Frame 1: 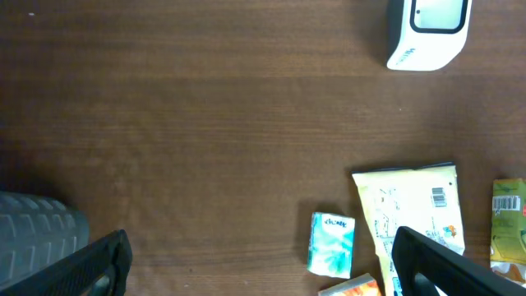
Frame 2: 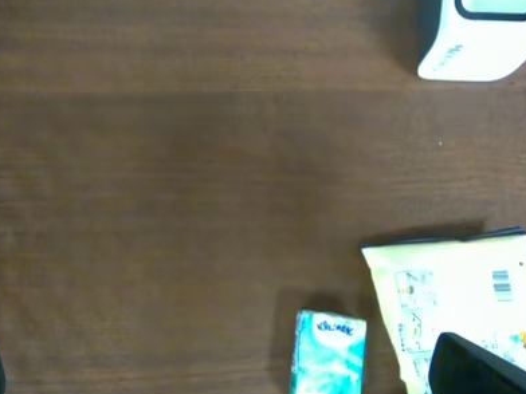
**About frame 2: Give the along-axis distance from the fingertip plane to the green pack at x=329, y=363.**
For the fingertips to be even with the green pack at x=329, y=363, the arm must advance 181 millimetres.

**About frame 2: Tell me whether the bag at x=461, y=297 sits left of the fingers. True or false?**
False.

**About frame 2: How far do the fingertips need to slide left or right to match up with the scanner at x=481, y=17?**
The arm's lateral step to align the jaws with the scanner at x=481, y=17 is 214 millimetres right.

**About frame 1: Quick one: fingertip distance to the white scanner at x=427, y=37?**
The white scanner at x=427, y=37 sits 385 millimetres from the gripper's fingertips.

